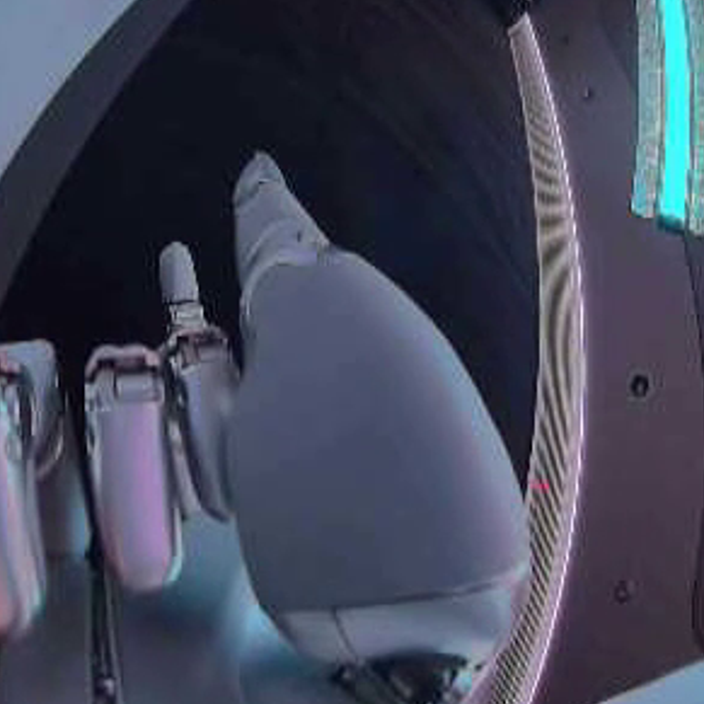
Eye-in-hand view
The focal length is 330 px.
The surface at (x=223, y=18) is further than the surface at (x=64, y=330) by how much in cm? Return JSON.
=> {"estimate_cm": 10.5}
dist the surface at (x=148, y=71) to the surface at (x=122, y=148) in cm? Return JSON.
=> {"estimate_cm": 9.3}
What is the distance between the camera and the surface at (x=148, y=71) in cm? Return JSON.
=> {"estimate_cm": 26.9}
Depth estimate for the surface at (x=122, y=148), please. Answer in cm. Return JSON.
=> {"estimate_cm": 25.5}
